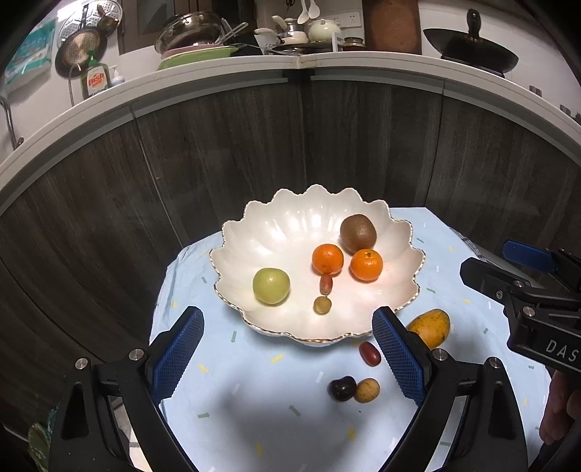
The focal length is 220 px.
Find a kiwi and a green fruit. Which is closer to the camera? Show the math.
Kiwi: pixel (358, 233), depth ≈ 31.8 cm
Green fruit: pixel (271, 284), depth ≈ 26.7 cm
Compare the depths: 26.7 < 31.8
Closer to the camera: green fruit
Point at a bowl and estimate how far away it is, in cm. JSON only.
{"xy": [279, 233], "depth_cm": 38.0}
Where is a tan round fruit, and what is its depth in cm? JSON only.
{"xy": [368, 389], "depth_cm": 18.4}
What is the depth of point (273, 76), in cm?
44.3
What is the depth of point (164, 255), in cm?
45.7
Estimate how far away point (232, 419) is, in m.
0.18
